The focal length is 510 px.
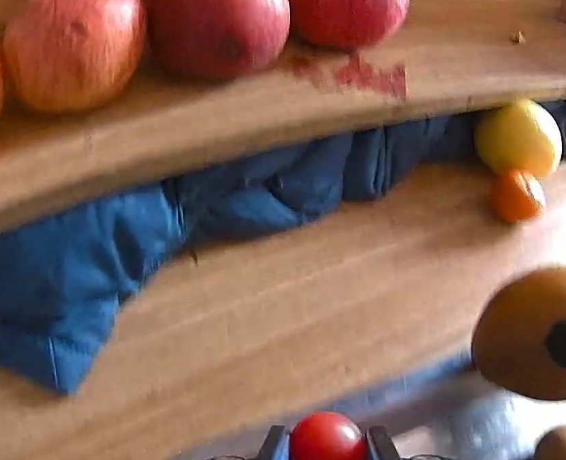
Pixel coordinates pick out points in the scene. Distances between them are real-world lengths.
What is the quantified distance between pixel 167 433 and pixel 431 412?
0.351 ft

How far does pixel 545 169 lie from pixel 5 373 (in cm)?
32.5

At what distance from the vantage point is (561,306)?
0.513 feet

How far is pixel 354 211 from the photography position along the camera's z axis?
0.280 meters

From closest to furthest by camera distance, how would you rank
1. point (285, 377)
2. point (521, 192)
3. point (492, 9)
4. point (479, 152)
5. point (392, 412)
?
point (392, 412) → point (285, 377) → point (521, 192) → point (479, 152) → point (492, 9)

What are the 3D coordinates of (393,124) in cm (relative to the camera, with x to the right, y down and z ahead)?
(5.9, -5.9, 27.1)

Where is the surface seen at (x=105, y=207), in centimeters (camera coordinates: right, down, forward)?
(-7.3, -1.1, 20.0)

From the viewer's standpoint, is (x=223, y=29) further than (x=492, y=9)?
No

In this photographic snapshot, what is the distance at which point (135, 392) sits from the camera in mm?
194

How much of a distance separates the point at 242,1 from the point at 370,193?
12.9 centimetres

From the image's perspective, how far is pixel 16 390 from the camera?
18.8cm

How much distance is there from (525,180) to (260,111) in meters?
0.163

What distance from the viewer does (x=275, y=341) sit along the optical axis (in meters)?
0.217

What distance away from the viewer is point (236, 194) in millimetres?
242

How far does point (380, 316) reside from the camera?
231 millimetres

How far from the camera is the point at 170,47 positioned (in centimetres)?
21.8

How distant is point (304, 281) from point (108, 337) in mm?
96

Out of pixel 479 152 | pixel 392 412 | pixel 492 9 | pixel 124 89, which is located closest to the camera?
pixel 392 412

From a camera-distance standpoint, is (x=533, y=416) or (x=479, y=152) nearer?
(x=533, y=416)

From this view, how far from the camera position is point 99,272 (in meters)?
0.204

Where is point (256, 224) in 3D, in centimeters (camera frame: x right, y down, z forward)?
(-1.3, -0.3, 25.1)

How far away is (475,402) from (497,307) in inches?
1.99

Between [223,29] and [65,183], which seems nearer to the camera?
[65,183]
